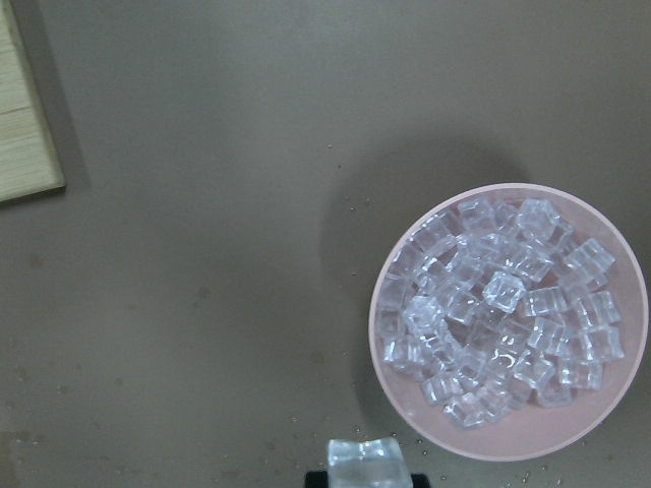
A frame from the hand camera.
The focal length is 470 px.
Grasp planning: width of the ice at column 505, row 290? To fit around the ice at column 505, row 290, the fingers should spread 0.028 meters.
